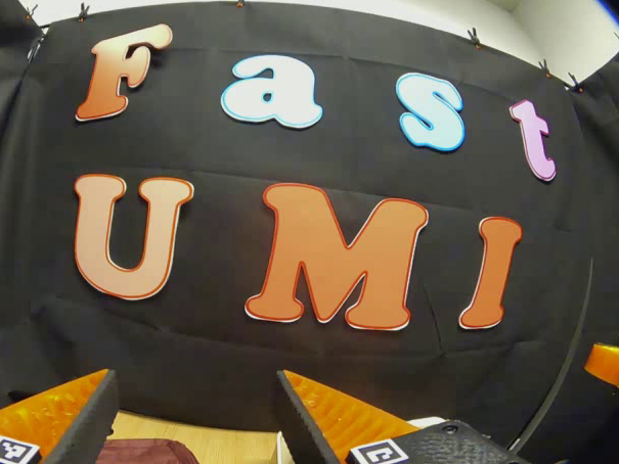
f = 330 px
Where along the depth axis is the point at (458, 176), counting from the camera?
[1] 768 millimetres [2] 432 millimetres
1
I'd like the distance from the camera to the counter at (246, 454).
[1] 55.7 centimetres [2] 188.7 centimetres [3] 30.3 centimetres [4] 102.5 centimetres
1
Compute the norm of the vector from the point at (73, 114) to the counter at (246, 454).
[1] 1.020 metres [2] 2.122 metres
1
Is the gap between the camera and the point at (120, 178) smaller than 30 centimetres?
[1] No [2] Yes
1
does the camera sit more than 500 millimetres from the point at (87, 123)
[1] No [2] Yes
2
